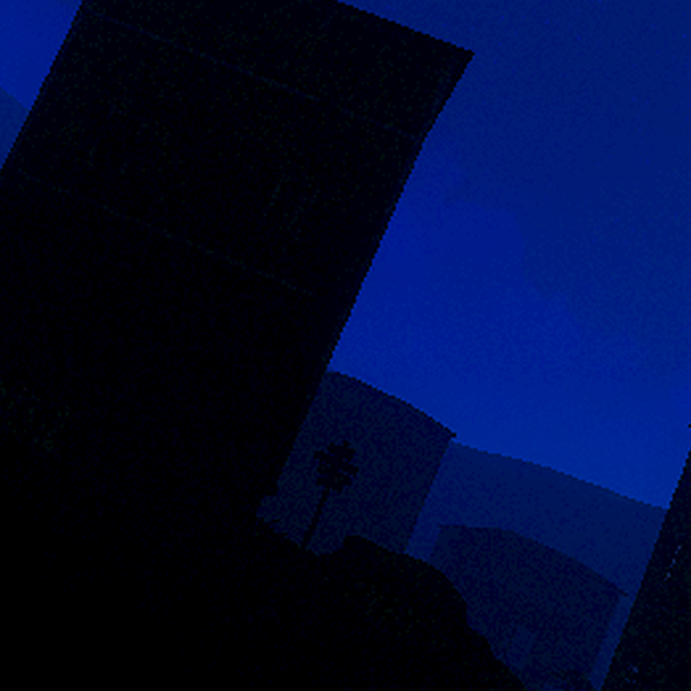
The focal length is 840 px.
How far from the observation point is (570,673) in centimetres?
3561

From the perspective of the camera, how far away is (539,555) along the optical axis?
4881cm

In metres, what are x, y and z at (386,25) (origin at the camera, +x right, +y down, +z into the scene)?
(0.74, -6.87, 19.00)

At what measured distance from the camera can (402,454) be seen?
4639cm

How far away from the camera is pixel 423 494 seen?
4653 centimetres

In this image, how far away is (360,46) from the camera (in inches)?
751

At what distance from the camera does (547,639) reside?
46.4 m

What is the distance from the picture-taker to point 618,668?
89.1ft

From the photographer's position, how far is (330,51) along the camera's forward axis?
18947mm

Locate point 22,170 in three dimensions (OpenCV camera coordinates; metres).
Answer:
(-6.98, -3.83, 17.45)

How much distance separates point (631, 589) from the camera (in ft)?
269

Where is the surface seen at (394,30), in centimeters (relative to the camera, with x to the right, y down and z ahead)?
(91, -680, 1917)
